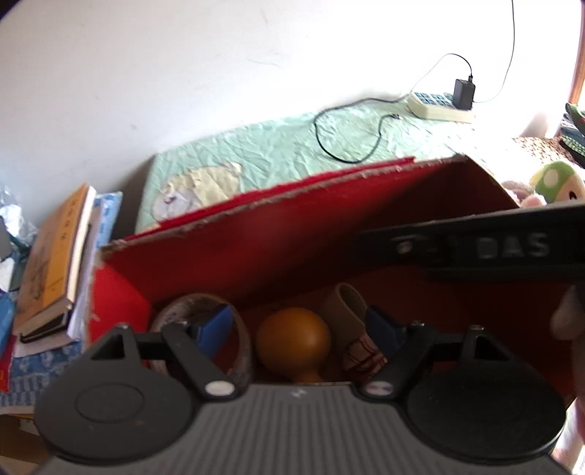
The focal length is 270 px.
For this image, determine the depth of the red box near (292, 234). 19.0 centimetres.
Determine whether pixel (320, 98) or pixel (320, 223) is closer to the camera. Pixel (320, 223).
Relative to the camera, is pixel (198, 194) nearer than pixel (134, 205)? Yes.
Let me know the depth of pixel (231, 103). 46.8 centimetres.
From the camera, how far is pixel (103, 59)? 29.9 centimetres.
Camera-to-pixel (241, 50) range? 39.5 centimetres.
How much distance lies between pixel (134, 205) and the red box near (292, 234), point to point? 52.7 centimetres.
